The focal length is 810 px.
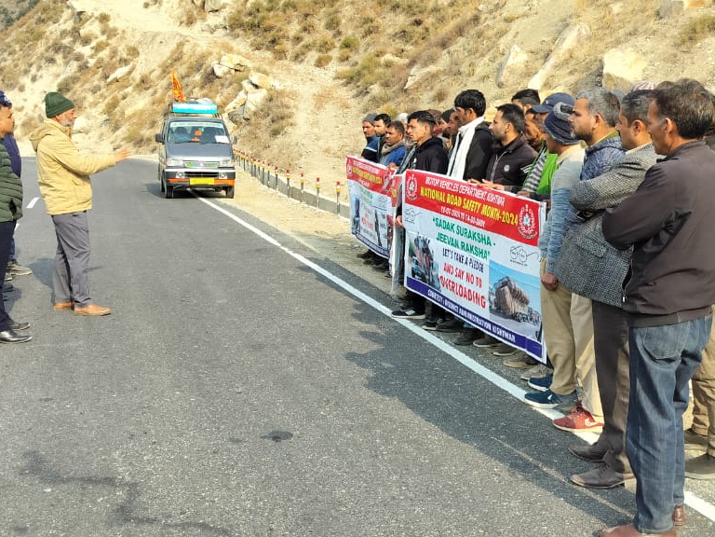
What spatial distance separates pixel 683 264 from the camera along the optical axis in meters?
3.36

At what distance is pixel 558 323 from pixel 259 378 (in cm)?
212

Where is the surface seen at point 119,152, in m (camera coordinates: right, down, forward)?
(-2.13, -1.04, 7.20)

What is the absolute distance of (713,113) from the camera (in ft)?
11.1

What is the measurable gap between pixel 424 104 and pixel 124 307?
26.0 m

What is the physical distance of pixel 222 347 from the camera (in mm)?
6593

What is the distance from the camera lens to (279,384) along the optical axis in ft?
18.6

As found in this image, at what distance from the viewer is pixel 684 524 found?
3.81 m

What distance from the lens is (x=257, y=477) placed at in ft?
13.8

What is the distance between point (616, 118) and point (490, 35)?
31496mm

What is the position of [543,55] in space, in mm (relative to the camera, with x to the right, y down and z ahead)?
(6682, -7666, 29513)

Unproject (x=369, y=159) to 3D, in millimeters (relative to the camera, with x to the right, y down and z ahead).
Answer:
(168, -1599, 11988)

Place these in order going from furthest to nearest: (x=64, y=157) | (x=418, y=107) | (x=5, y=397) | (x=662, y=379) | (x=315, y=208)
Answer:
(x=418, y=107)
(x=315, y=208)
(x=64, y=157)
(x=5, y=397)
(x=662, y=379)

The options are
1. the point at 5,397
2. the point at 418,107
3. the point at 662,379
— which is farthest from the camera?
the point at 418,107

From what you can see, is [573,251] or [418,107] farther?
[418,107]

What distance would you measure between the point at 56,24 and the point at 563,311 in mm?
64933

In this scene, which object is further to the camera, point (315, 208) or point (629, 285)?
point (315, 208)

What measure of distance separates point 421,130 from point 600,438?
4.27m

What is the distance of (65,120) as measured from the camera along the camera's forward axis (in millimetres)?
7251

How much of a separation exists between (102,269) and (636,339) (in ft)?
25.3

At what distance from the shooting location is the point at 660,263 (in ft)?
11.1

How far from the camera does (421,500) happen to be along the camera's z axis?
13.1 ft

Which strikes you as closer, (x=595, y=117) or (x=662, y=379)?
(x=662, y=379)
